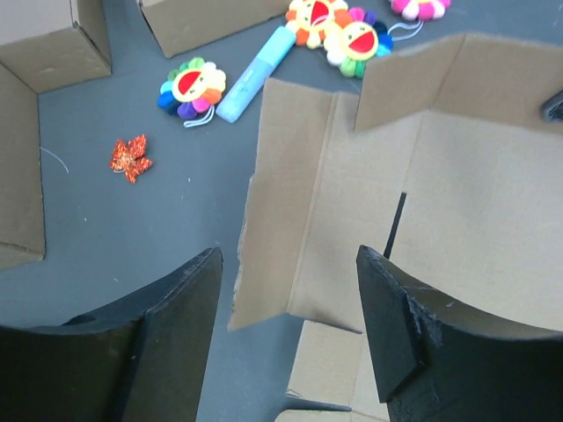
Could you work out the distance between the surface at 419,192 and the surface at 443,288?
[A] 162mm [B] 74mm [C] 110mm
[B] 74mm

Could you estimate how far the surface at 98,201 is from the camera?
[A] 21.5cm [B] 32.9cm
[B] 32.9cm

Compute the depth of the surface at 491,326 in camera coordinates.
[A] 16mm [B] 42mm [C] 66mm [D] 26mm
[C] 66mm

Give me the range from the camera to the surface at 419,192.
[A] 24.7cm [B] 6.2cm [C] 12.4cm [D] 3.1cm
[A] 24.7cm

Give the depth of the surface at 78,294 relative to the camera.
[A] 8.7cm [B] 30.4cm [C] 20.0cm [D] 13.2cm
[B] 30.4cm

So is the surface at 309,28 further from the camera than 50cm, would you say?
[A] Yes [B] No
[B] No

